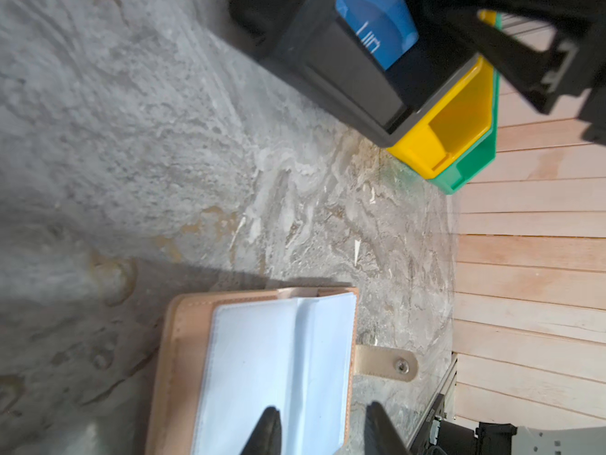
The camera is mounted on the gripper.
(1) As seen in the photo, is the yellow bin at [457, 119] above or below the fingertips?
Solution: above
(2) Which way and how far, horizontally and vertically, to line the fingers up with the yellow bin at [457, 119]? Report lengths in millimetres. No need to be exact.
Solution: 129 millimetres right / 58 millimetres up
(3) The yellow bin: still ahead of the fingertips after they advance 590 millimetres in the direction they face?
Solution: no
